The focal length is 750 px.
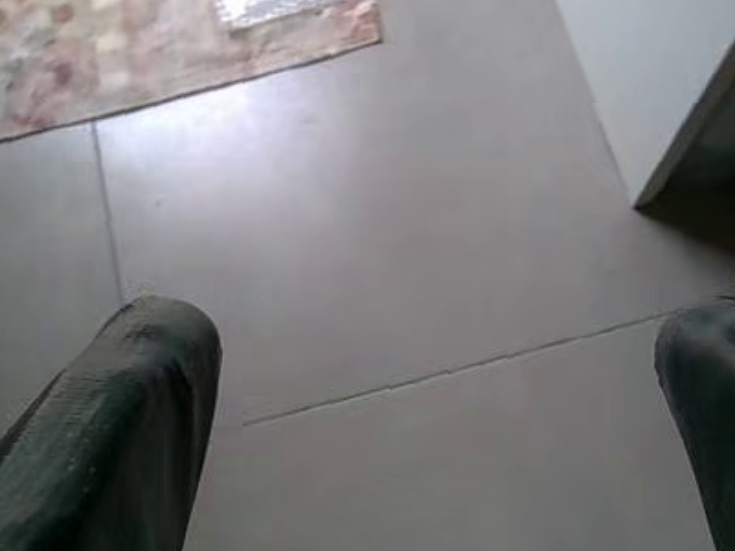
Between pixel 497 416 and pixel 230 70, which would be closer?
pixel 497 416

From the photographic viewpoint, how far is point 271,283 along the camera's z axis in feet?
2.360

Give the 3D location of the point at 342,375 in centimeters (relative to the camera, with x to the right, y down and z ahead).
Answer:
(-2.3, 9.4, 68.7)

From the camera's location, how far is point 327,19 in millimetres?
789

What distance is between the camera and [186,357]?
0.087 m

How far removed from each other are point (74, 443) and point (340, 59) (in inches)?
29.55

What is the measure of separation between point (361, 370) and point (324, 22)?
1.211 feet

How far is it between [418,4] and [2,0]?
46.9cm

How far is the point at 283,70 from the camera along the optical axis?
0.781 meters

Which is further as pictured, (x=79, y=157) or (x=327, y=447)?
(x=79, y=157)

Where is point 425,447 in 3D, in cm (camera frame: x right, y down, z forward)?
(5.2, 15.6, 66.1)

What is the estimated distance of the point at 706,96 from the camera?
48.8 centimetres

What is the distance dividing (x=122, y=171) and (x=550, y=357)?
0.468 meters

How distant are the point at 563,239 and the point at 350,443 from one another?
0.907 ft

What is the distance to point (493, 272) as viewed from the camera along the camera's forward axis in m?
0.697

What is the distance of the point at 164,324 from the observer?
9.0 centimetres

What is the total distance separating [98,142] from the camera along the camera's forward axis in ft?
2.583

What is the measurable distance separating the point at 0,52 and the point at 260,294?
0.417 metres

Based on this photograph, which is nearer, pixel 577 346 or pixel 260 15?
pixel 577 346

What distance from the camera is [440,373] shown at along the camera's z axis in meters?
0.677

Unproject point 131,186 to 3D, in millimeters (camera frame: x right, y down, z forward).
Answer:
(-241, -90, 768)
